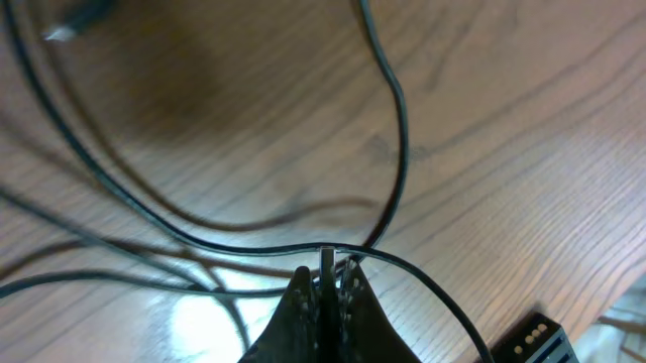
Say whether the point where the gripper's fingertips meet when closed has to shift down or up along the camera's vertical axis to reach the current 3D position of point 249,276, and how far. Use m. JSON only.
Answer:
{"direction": "down", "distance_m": 0.020}

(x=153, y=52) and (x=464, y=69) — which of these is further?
(x=464, y=69)

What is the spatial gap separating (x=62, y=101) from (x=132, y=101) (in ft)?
0.093

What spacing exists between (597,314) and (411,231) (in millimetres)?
218

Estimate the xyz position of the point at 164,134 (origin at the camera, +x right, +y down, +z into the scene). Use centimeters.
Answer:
(-7.7, -2.2, 16.0)

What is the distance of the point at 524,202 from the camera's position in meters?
0.241

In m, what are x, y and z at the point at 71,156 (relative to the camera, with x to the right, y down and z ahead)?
(-0.115, -0.011, 0.150)

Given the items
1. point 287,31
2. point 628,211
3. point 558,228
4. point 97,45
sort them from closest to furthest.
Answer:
point 97,45
point 287,31
point 558,228
point 628,211

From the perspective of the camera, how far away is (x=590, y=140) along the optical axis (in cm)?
25.3

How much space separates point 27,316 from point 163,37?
0.147 metres

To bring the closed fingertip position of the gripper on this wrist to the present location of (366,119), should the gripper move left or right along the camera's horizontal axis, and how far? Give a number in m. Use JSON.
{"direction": "right", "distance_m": 0.028}

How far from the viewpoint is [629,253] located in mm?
290

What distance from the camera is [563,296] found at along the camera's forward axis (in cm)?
27.1

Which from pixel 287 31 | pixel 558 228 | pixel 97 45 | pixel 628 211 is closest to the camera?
pixel 97 45

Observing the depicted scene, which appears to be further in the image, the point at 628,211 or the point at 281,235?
the point at 628,211

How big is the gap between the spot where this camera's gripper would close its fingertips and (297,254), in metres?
0.098

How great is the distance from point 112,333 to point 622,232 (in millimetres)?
389

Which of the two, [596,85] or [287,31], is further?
[596,85]

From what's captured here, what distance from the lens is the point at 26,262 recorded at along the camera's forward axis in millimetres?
151

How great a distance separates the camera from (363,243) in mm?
204

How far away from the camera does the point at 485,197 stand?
9.00 inches

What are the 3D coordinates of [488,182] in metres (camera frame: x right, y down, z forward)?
(0.117, 0.001, 0.228)

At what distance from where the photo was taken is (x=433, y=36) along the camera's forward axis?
0.197m

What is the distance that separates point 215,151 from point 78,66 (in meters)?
0.070

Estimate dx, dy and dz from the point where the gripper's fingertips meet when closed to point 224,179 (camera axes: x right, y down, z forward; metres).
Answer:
(-0.050, -0.035, 0.078)

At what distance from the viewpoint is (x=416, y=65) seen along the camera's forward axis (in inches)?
7.75

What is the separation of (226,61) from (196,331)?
0.480 ft
